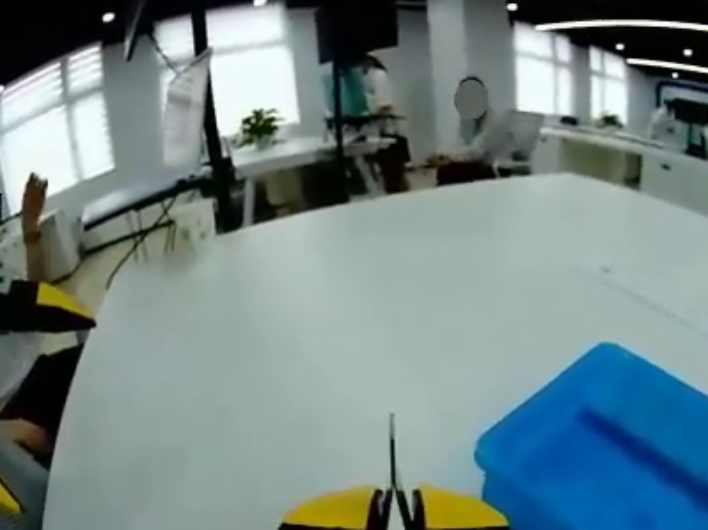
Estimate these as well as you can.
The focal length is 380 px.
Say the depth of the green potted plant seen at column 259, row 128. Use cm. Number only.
270.9
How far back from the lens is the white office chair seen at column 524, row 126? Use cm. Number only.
203.5
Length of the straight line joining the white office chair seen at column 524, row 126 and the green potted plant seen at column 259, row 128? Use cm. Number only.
205.8
